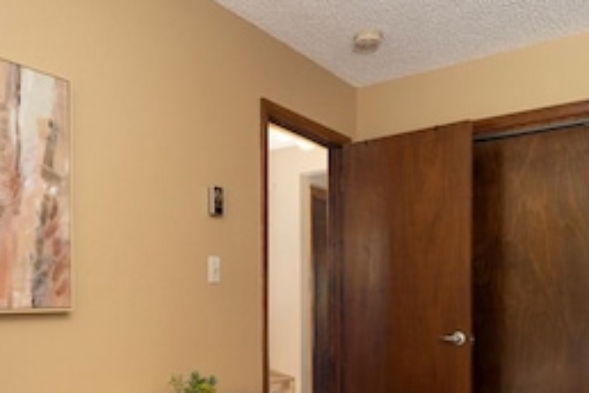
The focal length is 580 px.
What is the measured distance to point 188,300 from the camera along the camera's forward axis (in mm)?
2340

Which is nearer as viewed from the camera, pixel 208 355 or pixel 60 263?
pixel 60 263

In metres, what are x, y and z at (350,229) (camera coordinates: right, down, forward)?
(0.32, 0.22, 3.42)

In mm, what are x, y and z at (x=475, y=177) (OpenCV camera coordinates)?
(1011, -74, 3357)

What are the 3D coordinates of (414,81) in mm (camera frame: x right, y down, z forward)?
(683, -620, 3548)

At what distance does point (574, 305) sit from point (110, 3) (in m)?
2.51

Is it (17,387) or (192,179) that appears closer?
(17,387)

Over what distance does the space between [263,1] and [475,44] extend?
117 cm

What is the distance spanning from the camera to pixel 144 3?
2346 millimetres

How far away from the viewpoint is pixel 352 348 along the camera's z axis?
3.28 metres

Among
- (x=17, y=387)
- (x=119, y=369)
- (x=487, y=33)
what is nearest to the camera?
(x=17, y=387)

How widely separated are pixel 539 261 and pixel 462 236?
0.46 metres

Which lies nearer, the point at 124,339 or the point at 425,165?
the point at 124,339

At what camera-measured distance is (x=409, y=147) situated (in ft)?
10.7

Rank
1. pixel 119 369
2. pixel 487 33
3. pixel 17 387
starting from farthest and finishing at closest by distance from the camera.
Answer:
pixel 487 33 > pixel 119 369 > pixel 17 387

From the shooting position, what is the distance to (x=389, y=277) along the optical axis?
126 inches

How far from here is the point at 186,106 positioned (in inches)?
97.0

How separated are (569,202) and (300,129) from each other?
4.71ft

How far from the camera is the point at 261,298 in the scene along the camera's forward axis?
107 inches

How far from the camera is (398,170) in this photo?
10.8ft

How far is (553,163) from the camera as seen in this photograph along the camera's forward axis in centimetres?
312

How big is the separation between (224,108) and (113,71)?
61 cm

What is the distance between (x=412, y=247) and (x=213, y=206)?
119 centimetres
